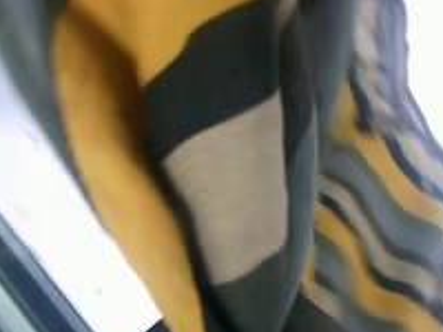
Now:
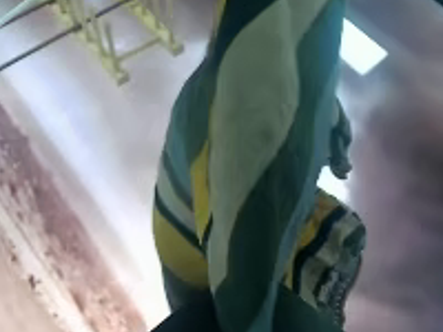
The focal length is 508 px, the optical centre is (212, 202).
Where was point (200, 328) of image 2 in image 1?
on the gripper
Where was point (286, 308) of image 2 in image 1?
on the gripper
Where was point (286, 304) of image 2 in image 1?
on the gripper
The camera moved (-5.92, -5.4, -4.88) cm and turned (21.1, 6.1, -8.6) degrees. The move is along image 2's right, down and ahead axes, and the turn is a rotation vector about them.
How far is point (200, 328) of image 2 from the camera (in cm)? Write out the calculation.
Match in image 1: it moves with the camera, so can't triangulate
Estimated depth ~ 11.4 cm
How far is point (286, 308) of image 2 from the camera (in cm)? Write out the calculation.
Match in image 1: it moves with the camera, so can't triangulate
Estimated depth ~ 12.7 cm
